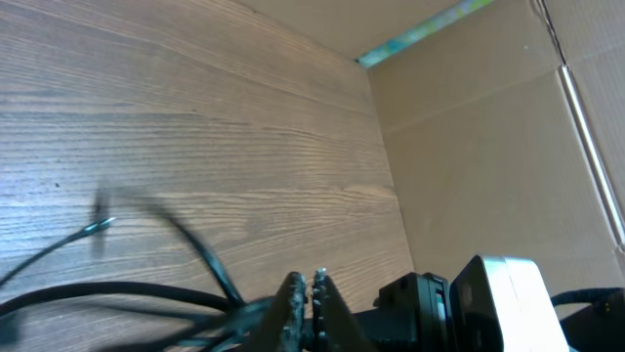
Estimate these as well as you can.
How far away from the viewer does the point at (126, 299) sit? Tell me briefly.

The depth is 34.7 cm.

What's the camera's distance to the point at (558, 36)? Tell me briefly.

The camera is 66.6 cm from the point at (558, 36).

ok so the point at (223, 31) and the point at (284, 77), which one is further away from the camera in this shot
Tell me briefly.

I'd go with the point at (284, 77).

